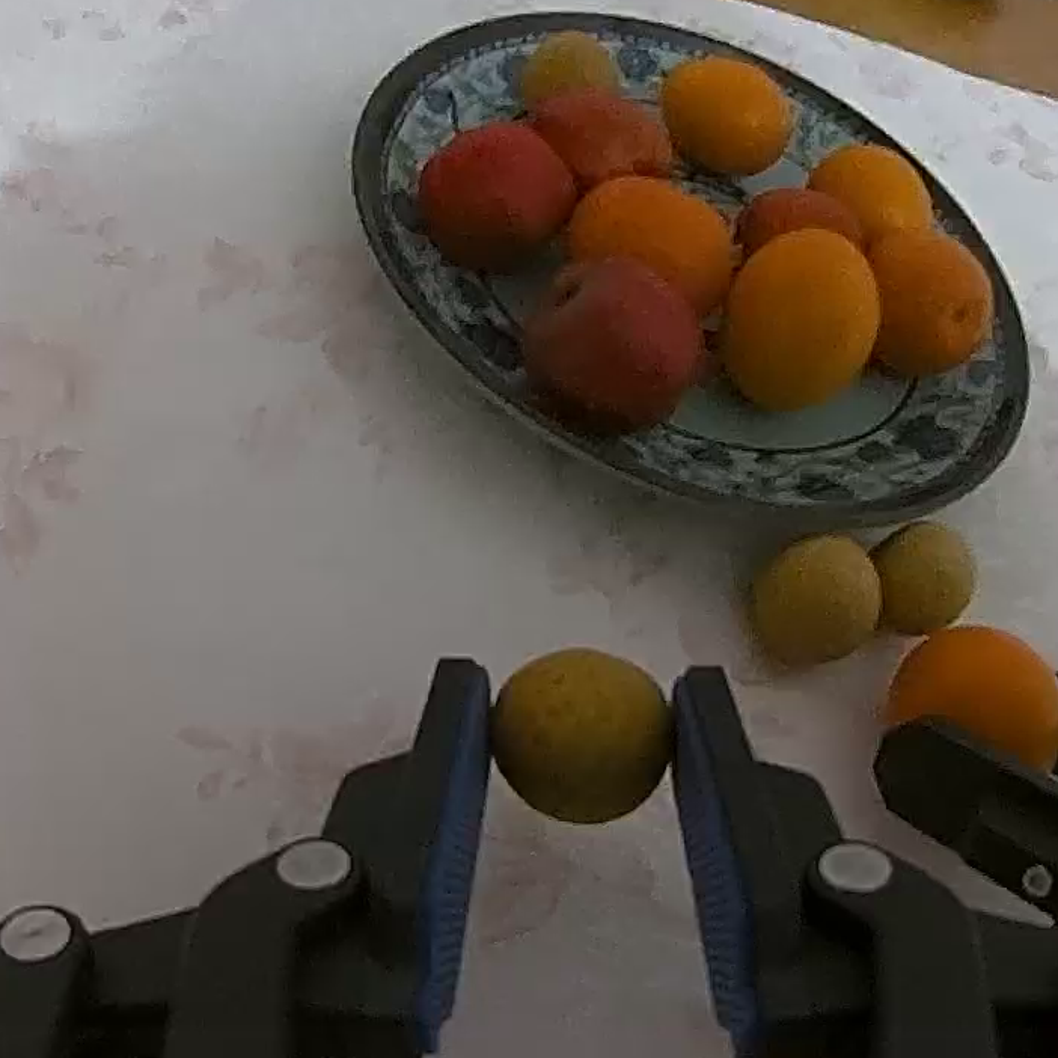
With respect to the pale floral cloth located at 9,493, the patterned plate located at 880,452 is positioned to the right in the frame.
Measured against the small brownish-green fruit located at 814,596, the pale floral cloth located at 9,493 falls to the left in the image.
